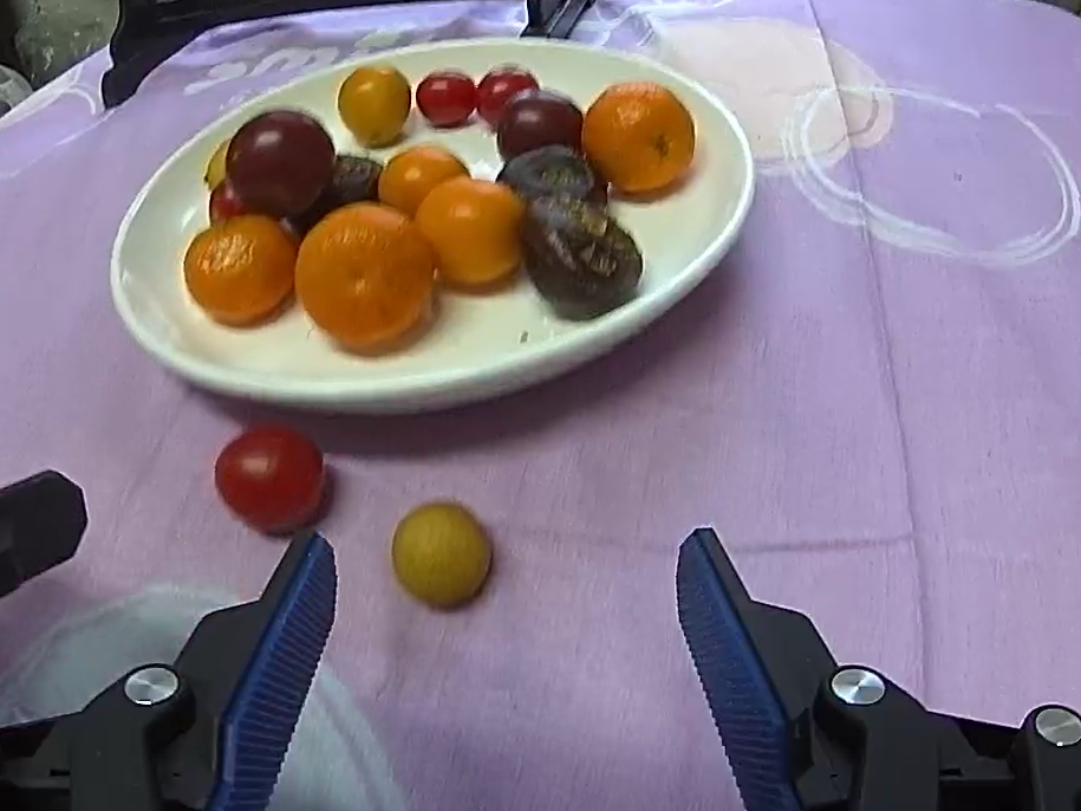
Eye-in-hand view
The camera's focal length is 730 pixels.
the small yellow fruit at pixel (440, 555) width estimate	2.6 cm.
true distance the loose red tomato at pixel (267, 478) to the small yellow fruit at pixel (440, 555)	5.2 cm.
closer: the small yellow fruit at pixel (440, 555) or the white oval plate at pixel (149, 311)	The small yellow fruit.
